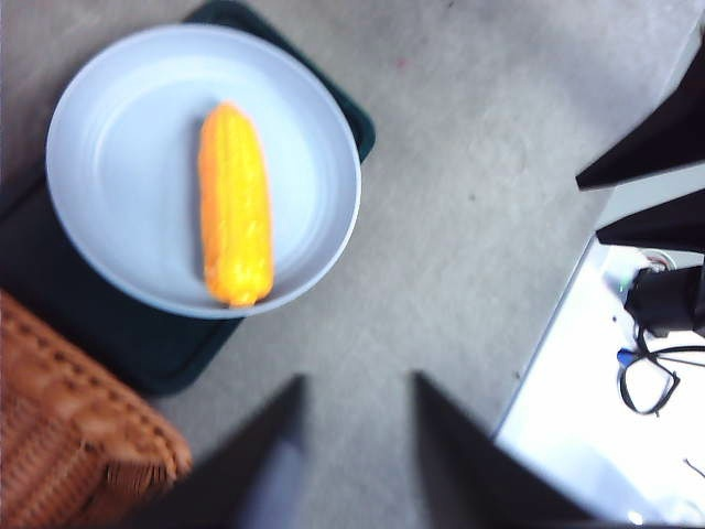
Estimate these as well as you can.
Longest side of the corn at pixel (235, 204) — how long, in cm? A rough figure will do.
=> Approximately 15 centimeters.
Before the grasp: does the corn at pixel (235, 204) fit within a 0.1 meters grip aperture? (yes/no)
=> Yes.
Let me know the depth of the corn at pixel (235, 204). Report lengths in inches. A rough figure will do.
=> Approximately 13 inches.
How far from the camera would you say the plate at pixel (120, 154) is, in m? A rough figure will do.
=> Approximately 0.34 meters.
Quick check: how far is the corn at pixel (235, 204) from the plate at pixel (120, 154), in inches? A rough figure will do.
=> Approximately 4 inches.
